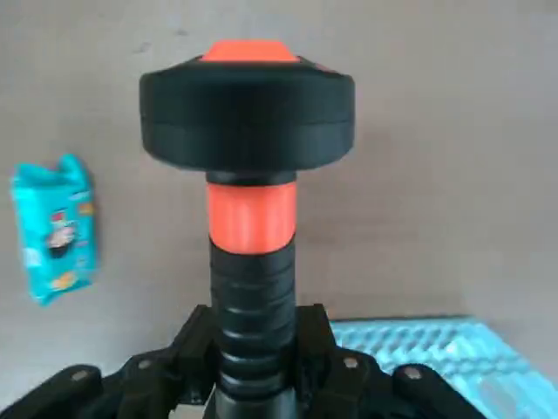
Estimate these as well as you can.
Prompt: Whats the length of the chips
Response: 4.5 inches

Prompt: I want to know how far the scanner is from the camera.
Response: 2.8 inches

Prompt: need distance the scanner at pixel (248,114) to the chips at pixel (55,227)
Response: 11.1 inches

